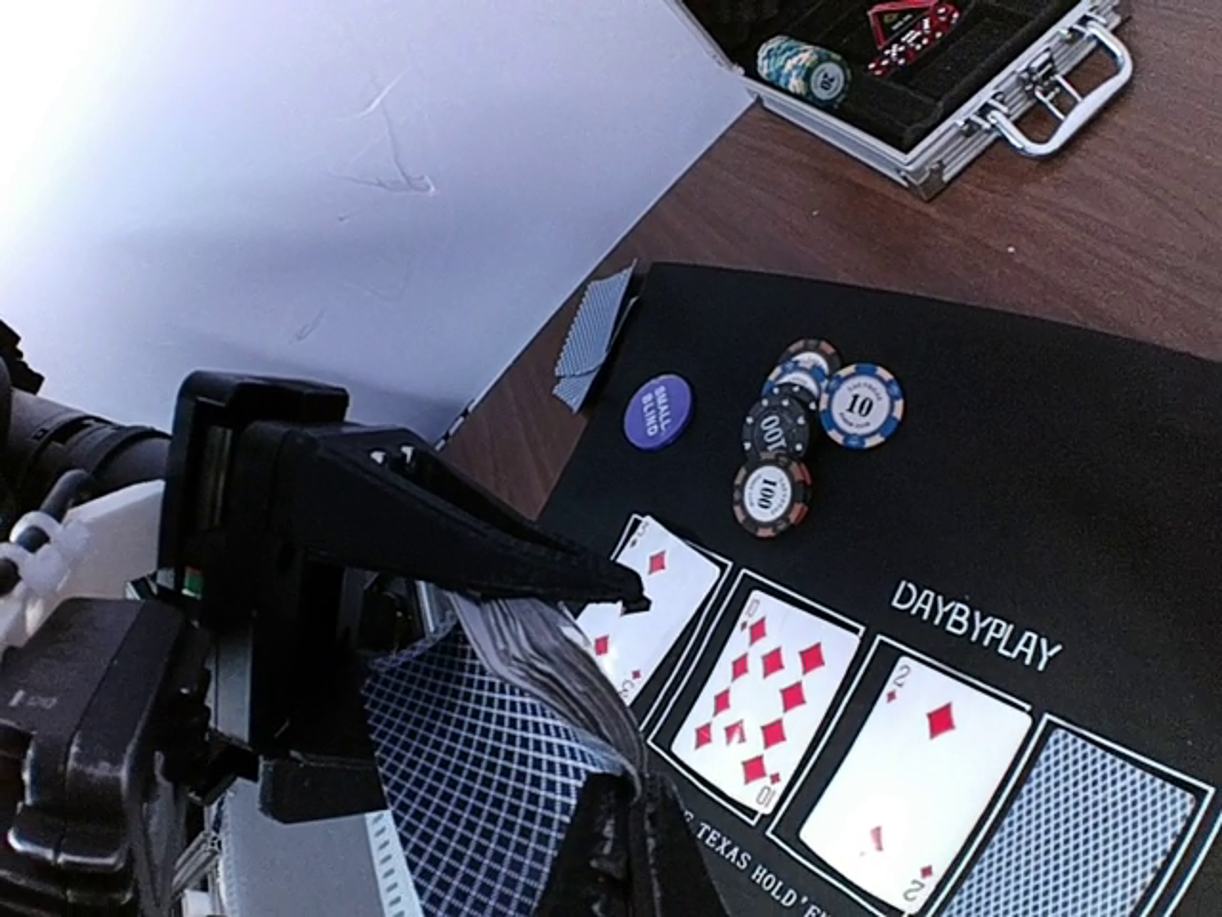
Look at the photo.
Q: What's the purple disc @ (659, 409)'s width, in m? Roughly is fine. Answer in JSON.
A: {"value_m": 0.05}
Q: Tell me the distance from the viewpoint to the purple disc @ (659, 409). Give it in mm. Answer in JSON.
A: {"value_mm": 371}
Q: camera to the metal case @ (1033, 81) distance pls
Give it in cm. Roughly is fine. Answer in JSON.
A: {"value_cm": 26}
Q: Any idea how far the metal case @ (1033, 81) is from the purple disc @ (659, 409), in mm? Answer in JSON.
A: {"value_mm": 287}
